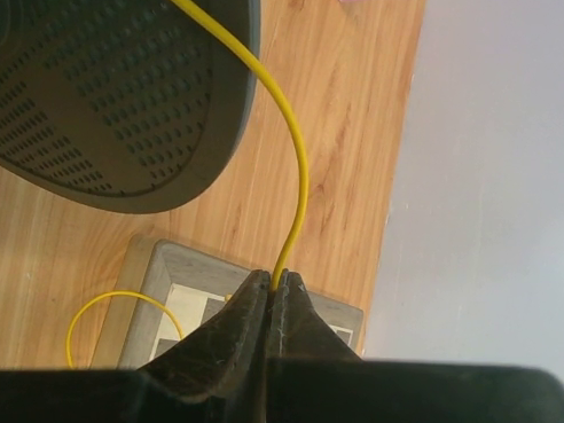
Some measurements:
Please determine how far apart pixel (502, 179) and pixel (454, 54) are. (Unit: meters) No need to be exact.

~0.16 meters

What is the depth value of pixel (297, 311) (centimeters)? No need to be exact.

Approximately 11 centimeters.

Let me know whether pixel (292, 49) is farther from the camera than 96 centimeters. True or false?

false

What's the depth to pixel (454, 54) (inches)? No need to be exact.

It's roughly 22 inches from the lens.

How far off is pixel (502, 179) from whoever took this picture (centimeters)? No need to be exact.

The camera is 51 centimeters from pixel (502, 179).

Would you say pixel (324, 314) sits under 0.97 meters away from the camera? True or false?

true

